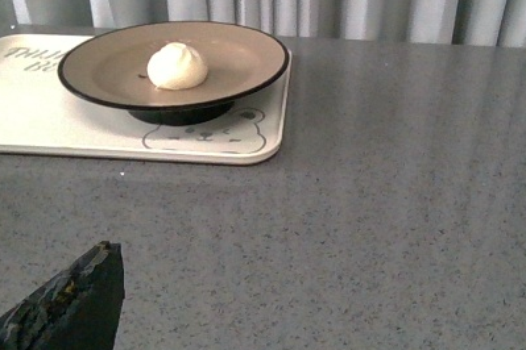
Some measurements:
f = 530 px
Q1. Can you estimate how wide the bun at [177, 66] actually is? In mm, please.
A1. About 57mm

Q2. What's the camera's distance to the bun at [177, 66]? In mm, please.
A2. About 501mm

